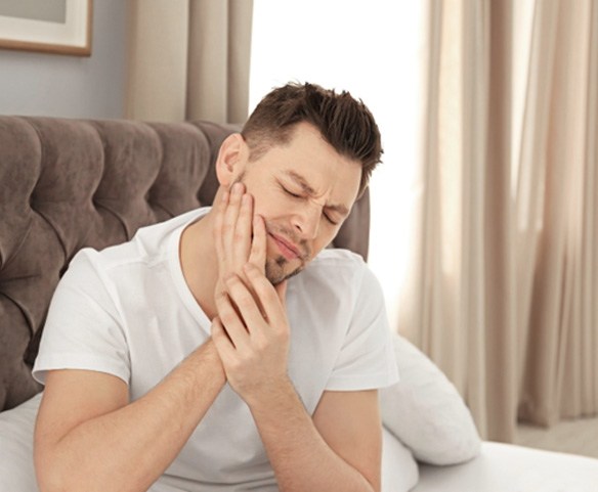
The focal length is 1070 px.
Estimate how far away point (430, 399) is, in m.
2.365
